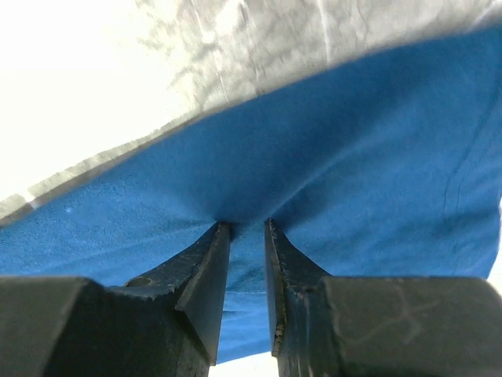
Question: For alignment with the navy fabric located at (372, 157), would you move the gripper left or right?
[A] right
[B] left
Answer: A

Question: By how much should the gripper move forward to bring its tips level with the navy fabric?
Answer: 1.2 centimeters.

